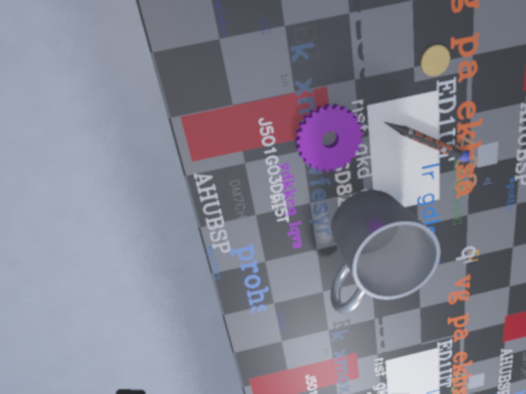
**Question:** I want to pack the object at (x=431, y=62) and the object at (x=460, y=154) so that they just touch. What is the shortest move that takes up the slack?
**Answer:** 4.7 centimeters.

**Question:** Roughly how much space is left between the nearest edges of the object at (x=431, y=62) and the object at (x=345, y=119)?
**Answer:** 6.9 centimeters.

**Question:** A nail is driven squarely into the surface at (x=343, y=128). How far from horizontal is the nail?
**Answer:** 89 deg.

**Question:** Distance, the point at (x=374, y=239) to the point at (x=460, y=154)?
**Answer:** 11.6 centimeters.

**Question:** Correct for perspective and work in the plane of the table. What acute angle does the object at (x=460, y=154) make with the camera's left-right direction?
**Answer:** 23 deg.

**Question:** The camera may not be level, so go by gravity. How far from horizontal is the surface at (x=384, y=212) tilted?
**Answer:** 89 deg.

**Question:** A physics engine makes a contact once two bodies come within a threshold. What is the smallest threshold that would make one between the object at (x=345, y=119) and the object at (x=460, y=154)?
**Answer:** 2.1 centimeters.

